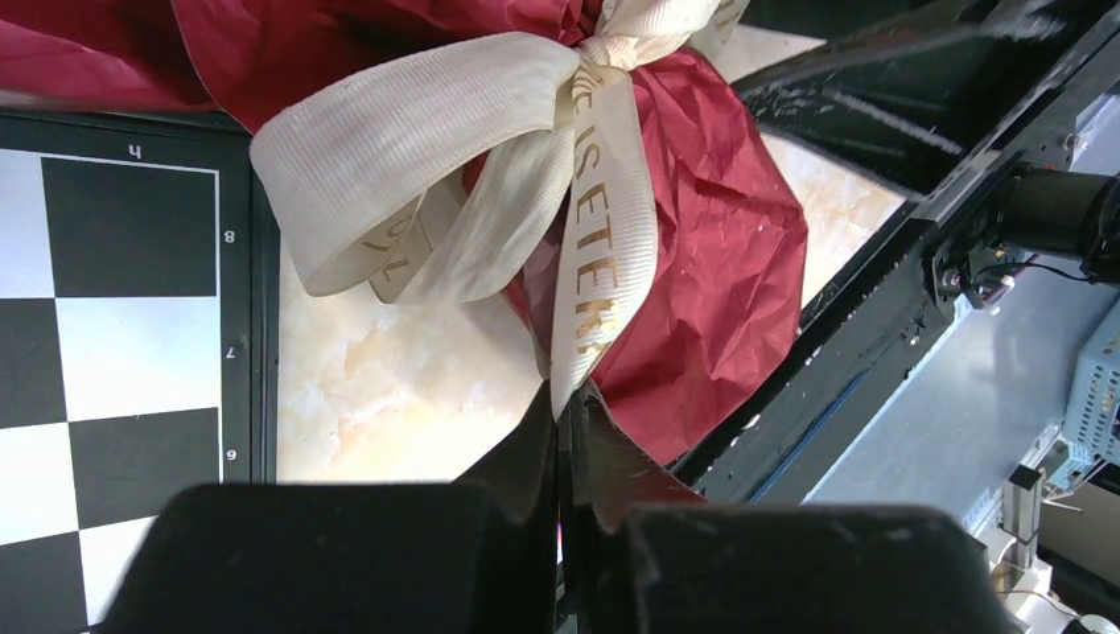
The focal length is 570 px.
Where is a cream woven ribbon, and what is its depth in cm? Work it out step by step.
Position in the image: (511, 95)
Opposite edges: (317, 93), (654, 208)
Size in pixels = sqrt((654 - 317)^2 + (208 - 93)^2) = 356 px
Actual size: about 6.7 cm
Distance from the camera = focal length * actual size / size in pixels = 570 * 6.7 / 356 = 10.7 cm
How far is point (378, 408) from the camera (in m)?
0.23
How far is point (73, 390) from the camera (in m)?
0.15
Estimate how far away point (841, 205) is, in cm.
35.1
